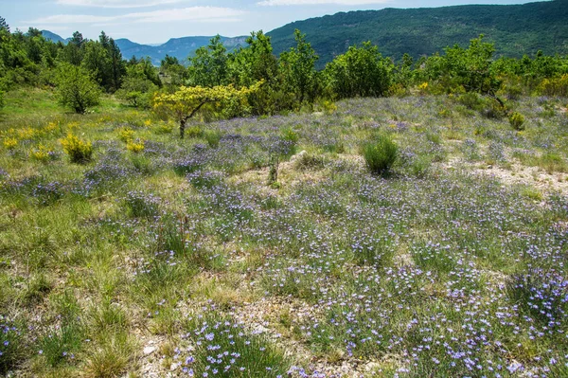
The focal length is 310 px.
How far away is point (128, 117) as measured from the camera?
20.1 metres

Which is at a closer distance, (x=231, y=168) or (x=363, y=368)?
(x=363, y=368)

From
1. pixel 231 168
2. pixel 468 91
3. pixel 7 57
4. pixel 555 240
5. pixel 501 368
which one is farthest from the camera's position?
pixel 7 57

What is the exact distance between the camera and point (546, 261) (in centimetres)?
436

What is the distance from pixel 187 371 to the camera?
9.45 feet

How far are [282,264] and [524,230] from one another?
14.5 feet

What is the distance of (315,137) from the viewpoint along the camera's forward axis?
1260cm

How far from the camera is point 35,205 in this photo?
653 cm

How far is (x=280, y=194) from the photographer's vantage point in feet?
25.3

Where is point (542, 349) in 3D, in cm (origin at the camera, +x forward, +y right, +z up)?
(300, 249, -154)

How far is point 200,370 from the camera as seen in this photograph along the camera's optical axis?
2832mm

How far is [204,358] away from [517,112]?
18736 millimetres

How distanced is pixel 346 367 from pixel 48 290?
399 cm

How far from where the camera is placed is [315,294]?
159 inches

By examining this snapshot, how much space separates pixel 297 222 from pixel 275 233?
0.58 m

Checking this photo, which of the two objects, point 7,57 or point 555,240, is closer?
point 555,240

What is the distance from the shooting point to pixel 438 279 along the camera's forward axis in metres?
4.26

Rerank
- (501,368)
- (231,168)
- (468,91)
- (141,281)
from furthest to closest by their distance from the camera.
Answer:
(468,91)
(231,168)
(141,281)
(501,368)

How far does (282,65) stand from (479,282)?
26058mm

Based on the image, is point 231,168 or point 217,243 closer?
point 217,243

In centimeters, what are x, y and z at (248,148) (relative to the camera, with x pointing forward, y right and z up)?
(1144, -130, 149)

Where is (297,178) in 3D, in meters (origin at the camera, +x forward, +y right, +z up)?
(8.77, 0.39, 0.29)

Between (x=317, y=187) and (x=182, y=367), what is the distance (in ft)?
17.7
